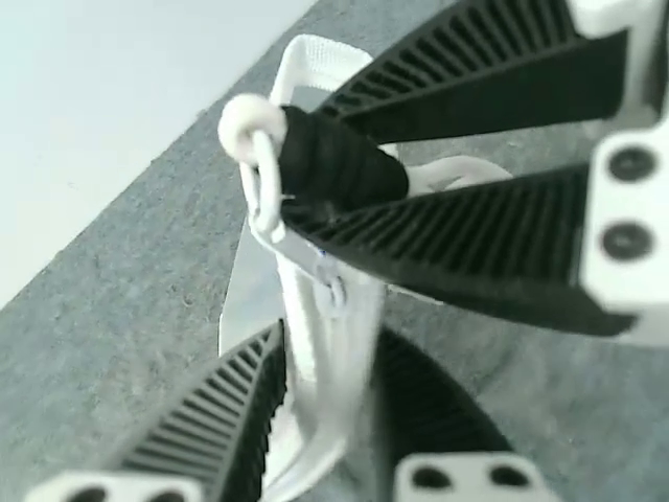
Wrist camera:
Q1. Pixel (46, 64) is less than 0.8 m from camera, true? Format: JSON
A1. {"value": true}

Q2. Give me the range from the camera to pixel (578, 267). (Unit: meters) Format: JSON
A2. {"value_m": 0.062}

Q3. Where along the depth axis is pixel (40, 222), counting from the camera? (Unit: meters) Format: JSON
A3. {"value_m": 0.427}

Q4. From where the camera is, is pixel (35, 20) the more distant one compared to pixel (307, 348)? Format: JSON
A4. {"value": true}

